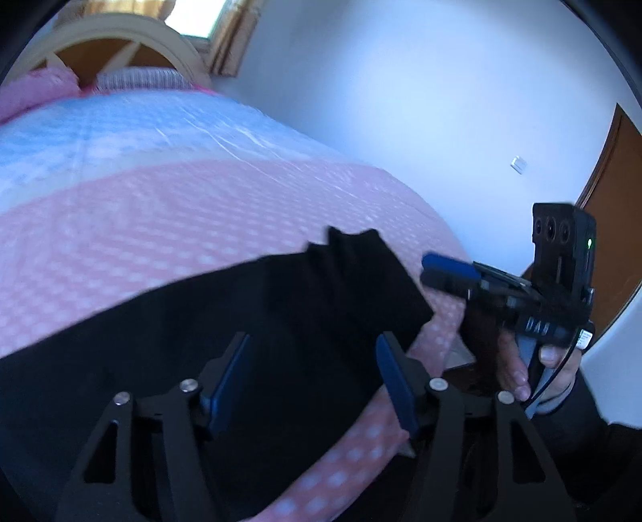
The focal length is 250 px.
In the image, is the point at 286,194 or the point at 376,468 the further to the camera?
the point at 286,194

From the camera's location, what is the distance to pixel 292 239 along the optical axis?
0.287 m

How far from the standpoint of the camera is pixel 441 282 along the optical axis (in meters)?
0.177

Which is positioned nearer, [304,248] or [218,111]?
[304,248]

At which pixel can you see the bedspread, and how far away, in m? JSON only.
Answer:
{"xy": [168, 209], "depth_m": 0.247}

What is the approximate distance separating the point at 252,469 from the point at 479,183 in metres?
1.373

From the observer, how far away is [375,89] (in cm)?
122.5

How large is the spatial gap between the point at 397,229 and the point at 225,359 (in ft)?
1.343

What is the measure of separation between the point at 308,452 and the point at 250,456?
0.037 meters

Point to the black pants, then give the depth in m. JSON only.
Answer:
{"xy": [240, 321], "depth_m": 0.178}

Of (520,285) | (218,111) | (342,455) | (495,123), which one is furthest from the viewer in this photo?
(495,123)

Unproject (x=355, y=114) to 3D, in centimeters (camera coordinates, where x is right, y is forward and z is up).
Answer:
(27.6, 137.6, 106.4)

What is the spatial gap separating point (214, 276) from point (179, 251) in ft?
0.173

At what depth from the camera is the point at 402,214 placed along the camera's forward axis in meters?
0.511

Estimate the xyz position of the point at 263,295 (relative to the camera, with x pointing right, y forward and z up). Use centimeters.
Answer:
(-4.2, 20.3, -1.8)

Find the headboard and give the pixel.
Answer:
[133,36]

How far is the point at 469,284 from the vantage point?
0.533 feet

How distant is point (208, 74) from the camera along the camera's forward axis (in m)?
1.254

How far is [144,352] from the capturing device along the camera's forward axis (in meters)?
0.129

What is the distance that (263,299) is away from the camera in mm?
199
